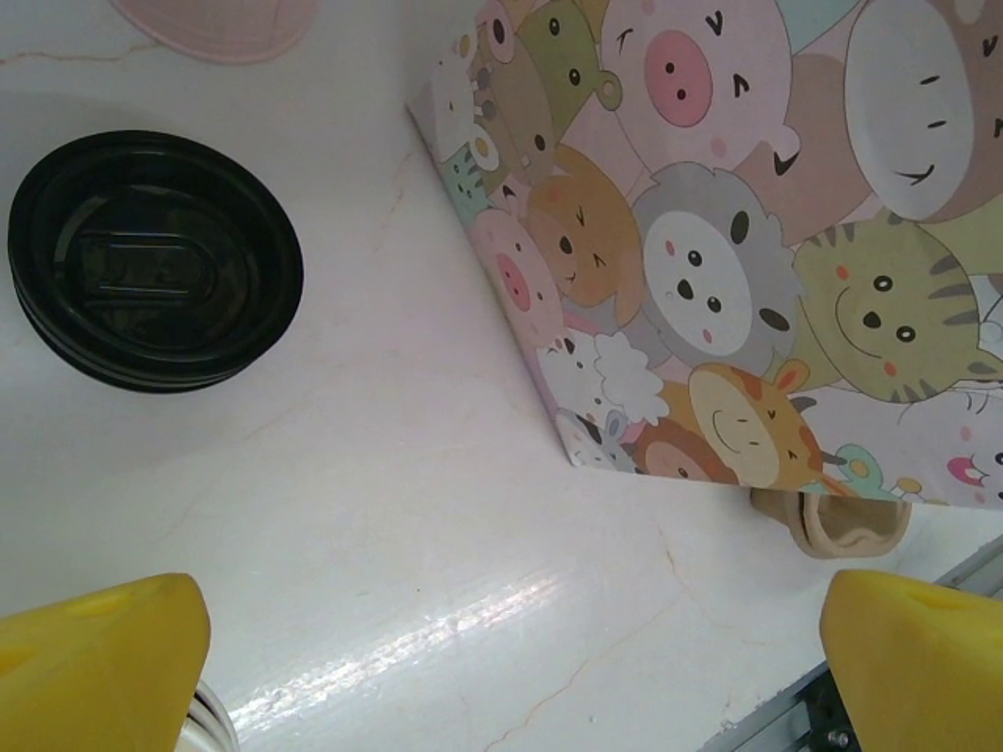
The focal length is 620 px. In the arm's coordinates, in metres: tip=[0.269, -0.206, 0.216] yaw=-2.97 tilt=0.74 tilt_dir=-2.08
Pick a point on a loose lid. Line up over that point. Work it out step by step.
Loose lid: pixel (154, 259)
Where the gripper would land: (282, 501)
Gap right in the image ≈ -0.052 m
Gap up in the image ≈ 0.092 m
Image right, in the arm's axes = (cos(yaw), sin(yaw)) = (cos(-2.97), sin(-2.97)) = (-0.985, -0.171)
Image up, in the arm's axes = (-sin(yaw), cos(yaw)) = (0.171, -0.985)
Move = gap right × image right + gap up × image up = -0.052 × (-0.985, -0.171) + 0.092 × (0.171, -0.985) = (0.067, -0.082) m
Target = tip + move = (0.269, -0.206) + (0.067, -0.082) = (0.336, -0.288) m
Distance to move = √(0.067² + (-0.082)²) = 0.106 m
Lined up before the move (within 0.02 m)? 0.106 ≥ 0.02, so no
